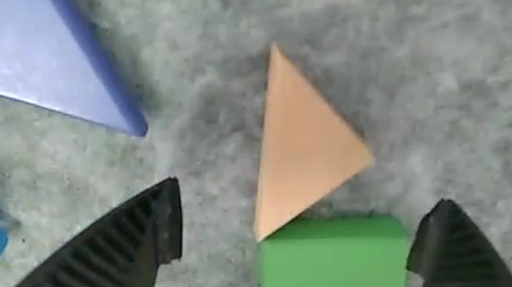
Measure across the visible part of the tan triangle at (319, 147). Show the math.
Real size ≈ 2.4 cm
Endpoints: (262, 142), (371, 152)
Size in the image = √((371 - 262)² + (152 - 142)²) = 109 px
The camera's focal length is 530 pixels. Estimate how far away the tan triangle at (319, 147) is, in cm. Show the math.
Distance = focal length × real size / size in the image = 530 × 2.4 / 109 = 11.7 cm
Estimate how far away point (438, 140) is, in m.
0.12
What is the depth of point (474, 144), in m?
0.12
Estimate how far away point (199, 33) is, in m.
0.12
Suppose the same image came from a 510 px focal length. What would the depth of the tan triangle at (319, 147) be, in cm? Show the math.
Distance = focal length × real size / size in the image = 510 × 2.4 / 109 = 11.2 cm
